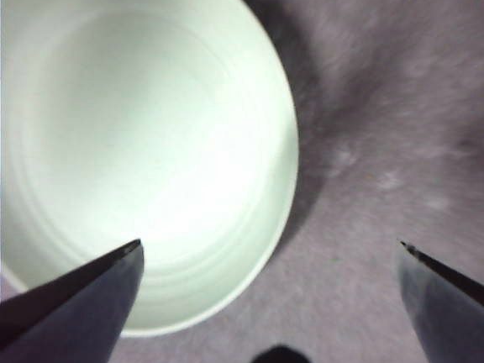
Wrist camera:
Aligning the fingers with the light green plate near <144, 144>, as seen in the wrist camera, takes a vertical move of 1.2cm up.
Only counting the approach direction, the light green plate near <144, 144> is forward of the fingertip plane by 9.2cm.
The left-right offset of the light green plate near <144, 144> with respect to the end effector is 7.4cm left.
